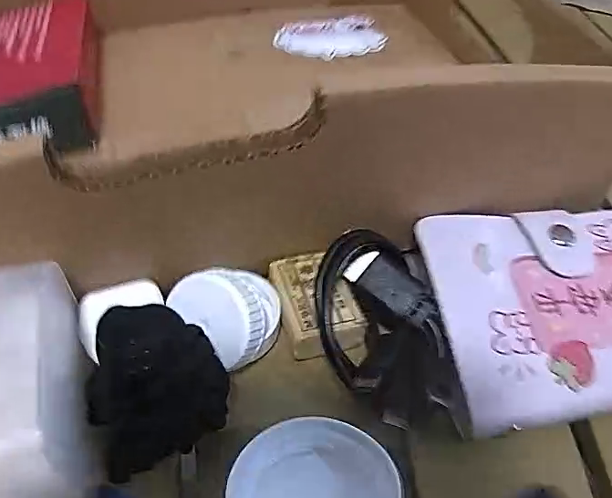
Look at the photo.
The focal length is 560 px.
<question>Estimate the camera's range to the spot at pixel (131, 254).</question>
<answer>Around 6.4 in.</answer>
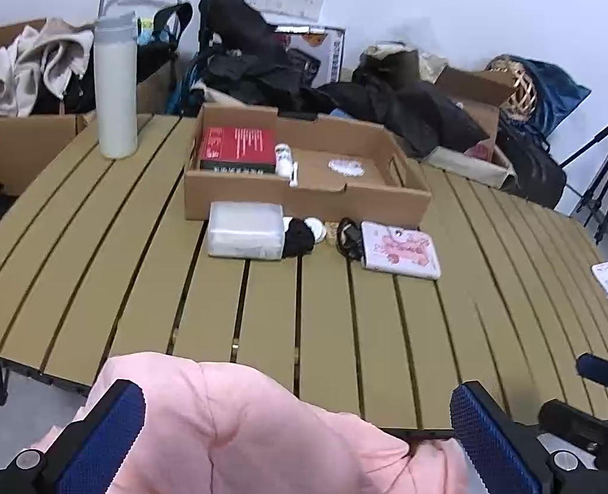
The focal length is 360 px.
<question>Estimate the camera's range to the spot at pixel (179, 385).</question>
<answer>Around 7.9 in.</answer>
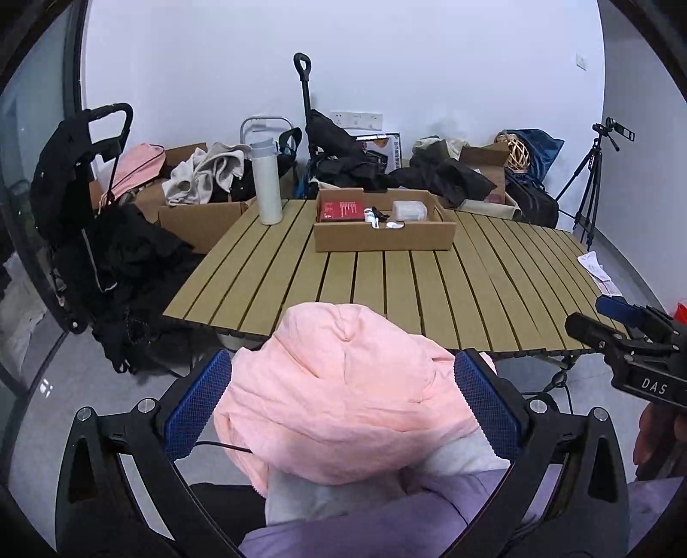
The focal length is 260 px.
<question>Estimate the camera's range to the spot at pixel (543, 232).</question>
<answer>Around 27.3 in.</answer>
